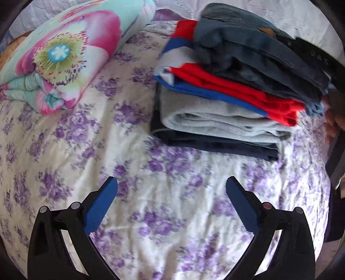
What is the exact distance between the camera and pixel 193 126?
0.522ft

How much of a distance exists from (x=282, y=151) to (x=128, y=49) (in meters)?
0.448

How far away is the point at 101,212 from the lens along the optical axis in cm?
7.8

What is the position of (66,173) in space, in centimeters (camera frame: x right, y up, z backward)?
(-14.2, -4.4, -13.4)

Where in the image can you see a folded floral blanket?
(64, 54)

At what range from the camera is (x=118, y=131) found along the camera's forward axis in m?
0.180

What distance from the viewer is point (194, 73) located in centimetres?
10.2

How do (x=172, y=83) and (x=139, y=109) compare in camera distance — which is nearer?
(x=172, y=83)

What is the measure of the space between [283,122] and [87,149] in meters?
0.264

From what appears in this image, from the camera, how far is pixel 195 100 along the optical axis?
12.6cm

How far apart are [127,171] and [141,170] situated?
1.9 cm

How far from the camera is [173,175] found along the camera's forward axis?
0.176 metres

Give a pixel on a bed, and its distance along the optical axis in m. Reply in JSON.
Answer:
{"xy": [71, 155], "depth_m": 0.145}

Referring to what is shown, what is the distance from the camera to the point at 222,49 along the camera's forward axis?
84 mm

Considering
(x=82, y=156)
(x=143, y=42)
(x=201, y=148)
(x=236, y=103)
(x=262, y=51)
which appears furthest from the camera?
(x=143, y=42)

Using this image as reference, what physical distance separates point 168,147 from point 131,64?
0.642 feet

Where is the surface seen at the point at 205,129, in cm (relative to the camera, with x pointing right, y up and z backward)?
(4.3, 1.5, -16.4)

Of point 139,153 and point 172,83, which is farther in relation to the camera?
point 139,153

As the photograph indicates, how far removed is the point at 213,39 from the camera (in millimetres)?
80
